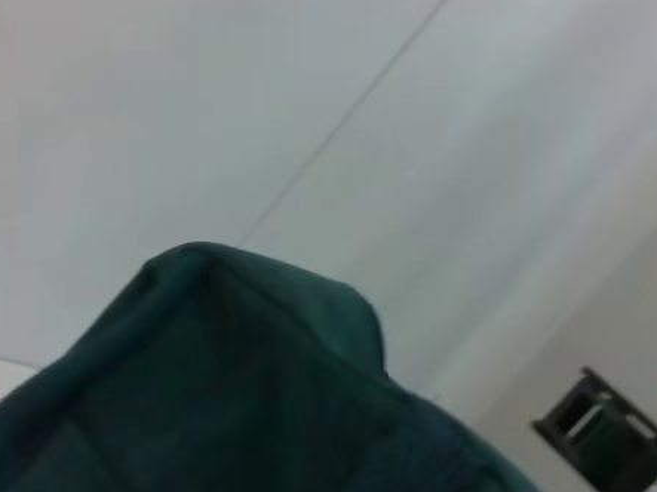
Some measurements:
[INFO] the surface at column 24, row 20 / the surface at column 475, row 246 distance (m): 0.719
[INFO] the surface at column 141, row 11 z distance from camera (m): 0.495
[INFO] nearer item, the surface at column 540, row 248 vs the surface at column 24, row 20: surface at column 24, row 20
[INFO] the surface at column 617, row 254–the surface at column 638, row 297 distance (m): 0.123
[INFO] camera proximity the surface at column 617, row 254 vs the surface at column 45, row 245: surface at column 45, row 245
